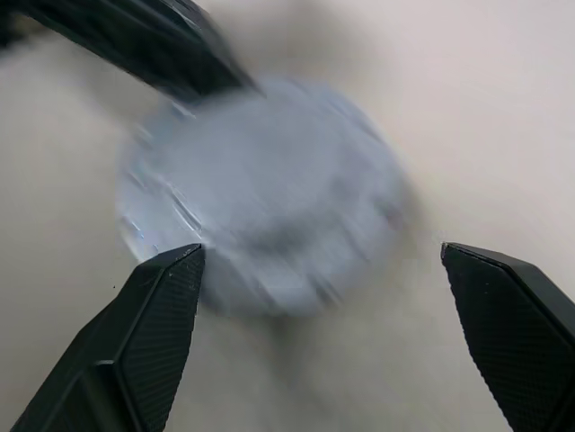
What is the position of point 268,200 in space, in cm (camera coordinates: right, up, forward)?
(-0.5, 0.5, 10.7)

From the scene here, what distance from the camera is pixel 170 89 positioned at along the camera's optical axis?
0.422 feet

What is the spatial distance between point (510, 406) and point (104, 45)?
5.94 inches

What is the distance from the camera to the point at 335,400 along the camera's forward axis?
0.378ft

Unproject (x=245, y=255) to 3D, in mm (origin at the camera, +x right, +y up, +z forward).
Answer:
(-11, -11, 101)

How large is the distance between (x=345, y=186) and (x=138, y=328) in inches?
2.85

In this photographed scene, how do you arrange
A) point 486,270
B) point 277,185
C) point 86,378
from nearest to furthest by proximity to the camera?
point 86,378 → point 486,270 → point 277,185

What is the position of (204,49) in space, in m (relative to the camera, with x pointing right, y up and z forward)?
(-0.028, 0.058, 0.121)

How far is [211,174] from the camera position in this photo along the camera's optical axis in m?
0.113

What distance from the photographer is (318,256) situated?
0.104 meters

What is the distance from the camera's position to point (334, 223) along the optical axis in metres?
0.107

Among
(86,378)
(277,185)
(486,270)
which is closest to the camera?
(86,378)

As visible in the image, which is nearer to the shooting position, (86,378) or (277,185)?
(86,378)

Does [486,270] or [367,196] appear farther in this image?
[367,196]

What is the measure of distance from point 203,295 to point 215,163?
4.2 cm

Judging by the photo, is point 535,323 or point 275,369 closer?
point 535,323

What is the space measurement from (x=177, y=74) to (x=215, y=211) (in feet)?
0.181

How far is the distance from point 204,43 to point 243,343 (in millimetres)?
104

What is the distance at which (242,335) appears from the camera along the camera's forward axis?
0.123m

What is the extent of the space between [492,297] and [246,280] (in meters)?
0.061

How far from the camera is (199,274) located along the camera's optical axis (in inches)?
3.56

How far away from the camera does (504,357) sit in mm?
71

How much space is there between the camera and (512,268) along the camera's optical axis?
74 mm
